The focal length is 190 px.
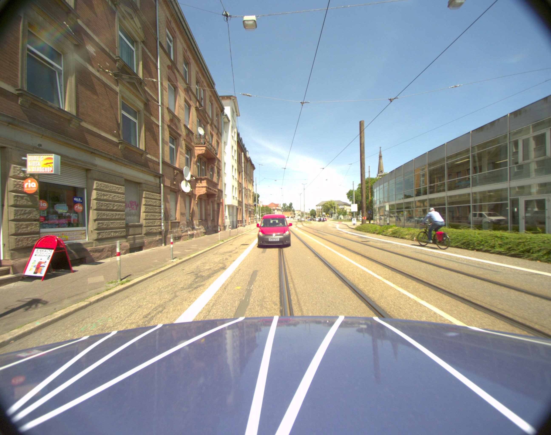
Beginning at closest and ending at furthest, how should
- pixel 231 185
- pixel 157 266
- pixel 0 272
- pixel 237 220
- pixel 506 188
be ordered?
pixel 0 272, pixel 157 266, pixel 506 188, pixel 231 185, pixel 237 220

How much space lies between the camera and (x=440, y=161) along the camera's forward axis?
1673cm

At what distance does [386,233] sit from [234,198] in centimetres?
1891

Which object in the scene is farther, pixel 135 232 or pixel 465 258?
pixel 135 232

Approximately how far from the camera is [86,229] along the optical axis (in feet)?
22.5

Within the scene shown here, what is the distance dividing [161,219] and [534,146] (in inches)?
958

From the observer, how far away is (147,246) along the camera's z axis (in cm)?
970

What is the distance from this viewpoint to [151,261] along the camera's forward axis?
25.2 ft

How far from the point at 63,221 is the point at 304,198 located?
68.5m

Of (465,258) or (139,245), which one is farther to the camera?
(139,245)

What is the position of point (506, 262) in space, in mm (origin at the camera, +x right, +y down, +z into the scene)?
(7764, 1444, 6535)

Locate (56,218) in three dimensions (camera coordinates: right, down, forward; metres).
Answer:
(-6.92, -0.03, 6.07)

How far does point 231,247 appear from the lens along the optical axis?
11.6 metres

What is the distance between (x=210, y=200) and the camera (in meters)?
18.6

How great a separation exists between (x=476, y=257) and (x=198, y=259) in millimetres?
11023

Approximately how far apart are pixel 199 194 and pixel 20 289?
38.0ft

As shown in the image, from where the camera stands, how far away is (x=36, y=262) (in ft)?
16.4

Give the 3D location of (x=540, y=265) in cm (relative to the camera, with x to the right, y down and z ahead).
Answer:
(818, 141, 600)

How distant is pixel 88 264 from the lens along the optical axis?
6.68 meters

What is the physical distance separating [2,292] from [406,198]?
28.9 metres

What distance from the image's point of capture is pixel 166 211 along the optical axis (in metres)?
11.4

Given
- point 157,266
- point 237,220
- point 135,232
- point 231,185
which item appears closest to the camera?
point 157,266

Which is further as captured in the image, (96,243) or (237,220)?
(237,220)
